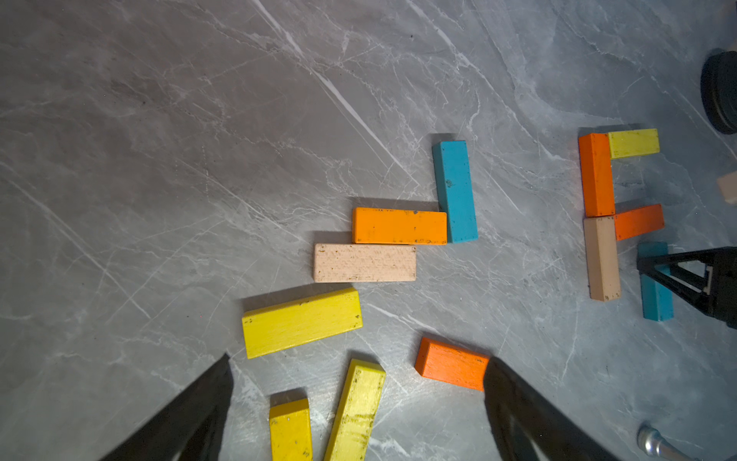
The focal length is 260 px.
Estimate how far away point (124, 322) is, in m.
0.178
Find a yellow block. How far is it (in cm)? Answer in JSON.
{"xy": [280, 327], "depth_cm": 19.2}
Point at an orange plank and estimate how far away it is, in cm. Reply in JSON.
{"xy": [449, 363], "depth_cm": 23.1}
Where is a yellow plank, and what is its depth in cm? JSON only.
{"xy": [290, 429], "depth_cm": 19.1}
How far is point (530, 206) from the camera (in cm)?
28.1
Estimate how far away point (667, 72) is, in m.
0.359
